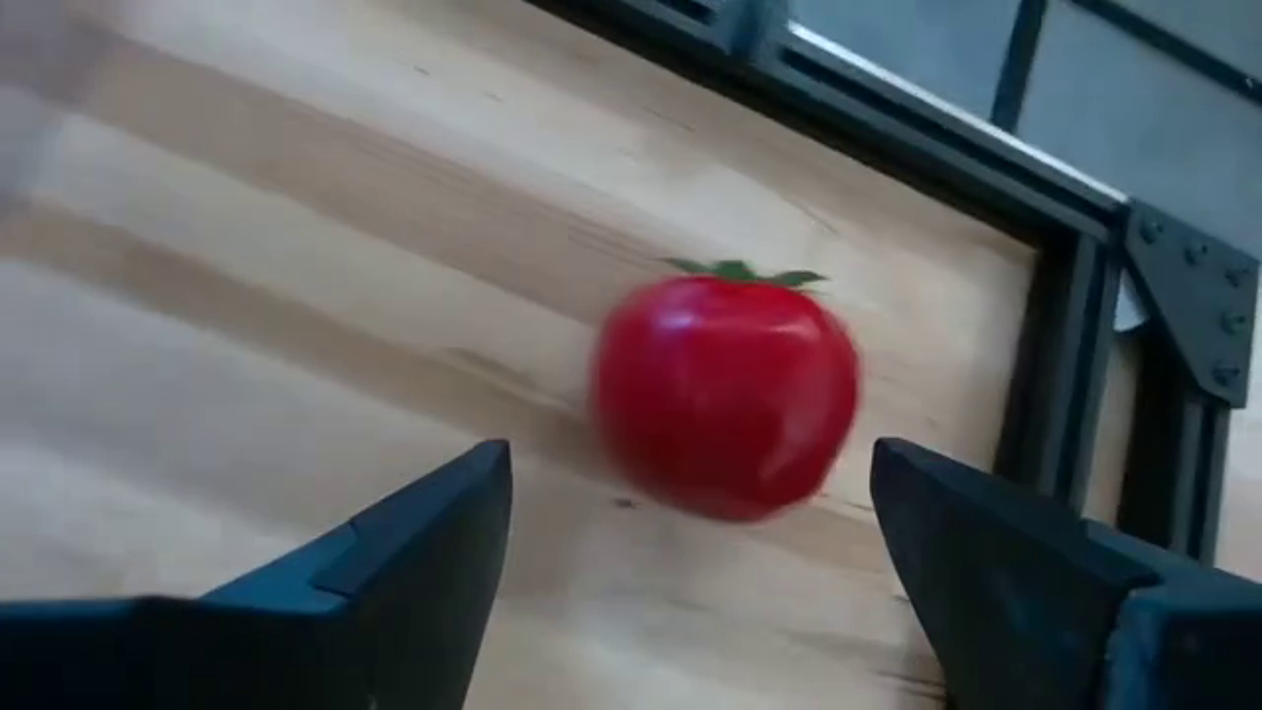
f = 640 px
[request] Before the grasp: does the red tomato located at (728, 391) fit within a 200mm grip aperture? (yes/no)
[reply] Yes
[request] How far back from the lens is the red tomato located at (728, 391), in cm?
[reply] 15.4
